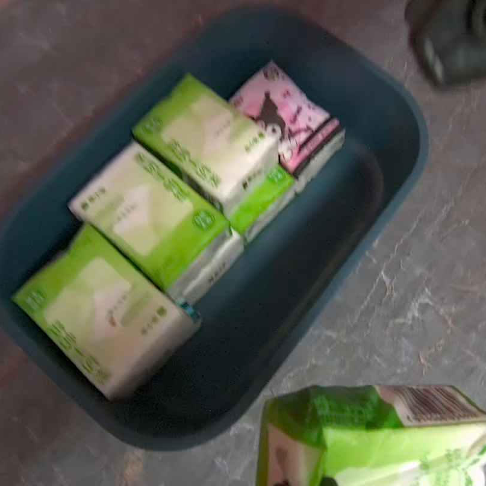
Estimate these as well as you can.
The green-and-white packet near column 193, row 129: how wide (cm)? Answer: 5.1 cm
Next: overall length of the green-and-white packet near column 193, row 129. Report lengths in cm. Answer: 7.4 cm
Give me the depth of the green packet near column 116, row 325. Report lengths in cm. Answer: 20.7 cm
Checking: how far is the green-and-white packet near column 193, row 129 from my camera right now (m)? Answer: 0.243 m
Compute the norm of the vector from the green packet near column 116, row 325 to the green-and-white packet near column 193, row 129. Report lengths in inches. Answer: 4.5 in
